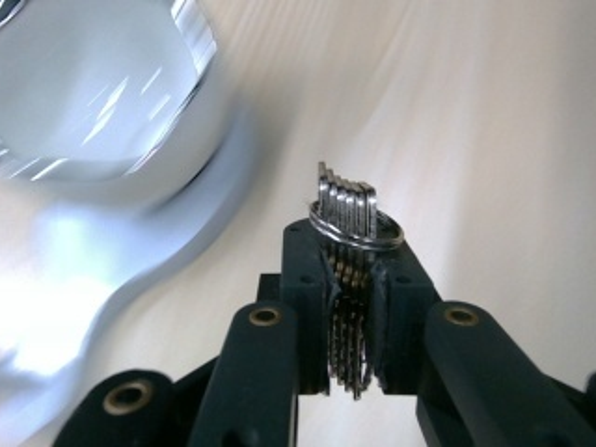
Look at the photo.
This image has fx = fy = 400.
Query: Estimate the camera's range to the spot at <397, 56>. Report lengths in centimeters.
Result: approx. 25.1 centimeters
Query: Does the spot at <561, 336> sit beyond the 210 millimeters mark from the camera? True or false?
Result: false
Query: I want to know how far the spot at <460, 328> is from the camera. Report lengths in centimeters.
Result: approx. 6.6 centimeters
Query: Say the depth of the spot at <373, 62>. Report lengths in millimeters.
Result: approx. 257 millimeters
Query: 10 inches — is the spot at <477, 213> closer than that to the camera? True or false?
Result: true
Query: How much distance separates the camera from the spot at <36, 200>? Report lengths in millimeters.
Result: approx. 338 millimeters
